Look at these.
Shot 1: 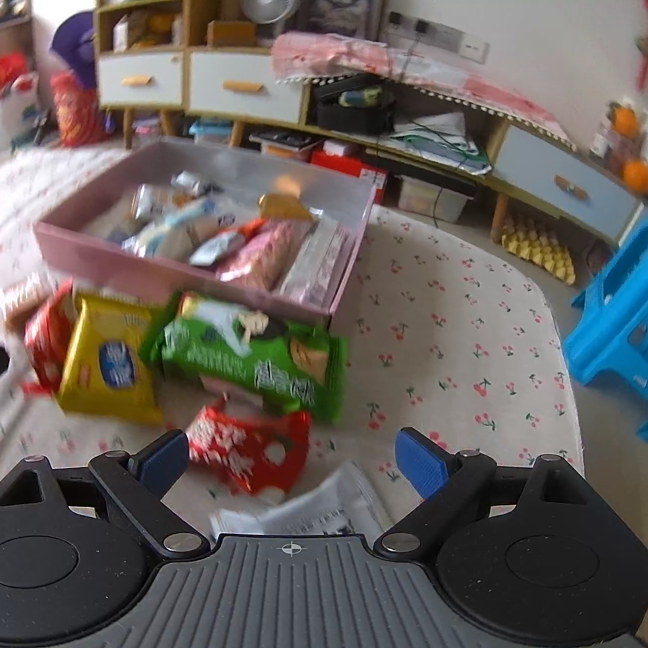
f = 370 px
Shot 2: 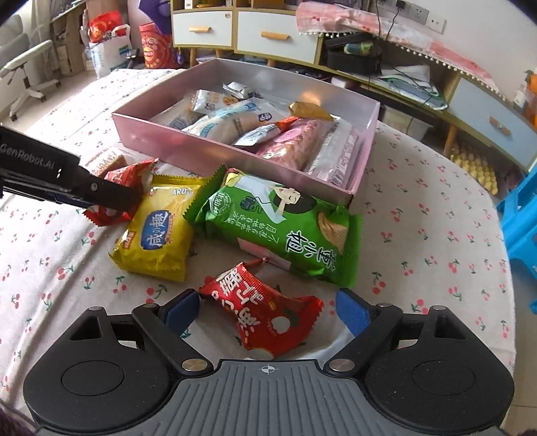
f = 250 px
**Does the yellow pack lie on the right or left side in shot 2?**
Left

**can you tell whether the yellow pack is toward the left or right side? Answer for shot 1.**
Left

